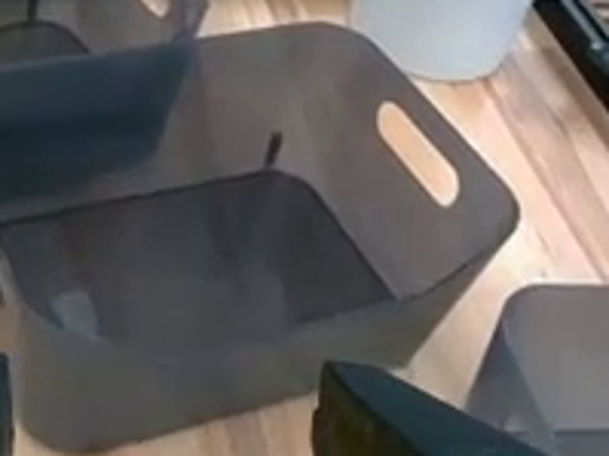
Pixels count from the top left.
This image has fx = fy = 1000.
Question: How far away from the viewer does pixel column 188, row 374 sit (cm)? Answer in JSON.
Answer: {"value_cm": 34.3}

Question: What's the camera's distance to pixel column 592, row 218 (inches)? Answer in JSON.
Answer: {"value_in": 20.9}

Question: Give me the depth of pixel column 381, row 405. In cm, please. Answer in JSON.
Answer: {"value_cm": 9.5}

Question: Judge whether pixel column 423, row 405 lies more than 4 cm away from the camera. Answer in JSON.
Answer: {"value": true}

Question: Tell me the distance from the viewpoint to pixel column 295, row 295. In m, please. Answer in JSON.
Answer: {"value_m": 0.445}

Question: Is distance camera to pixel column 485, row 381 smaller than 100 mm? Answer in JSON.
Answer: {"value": false}

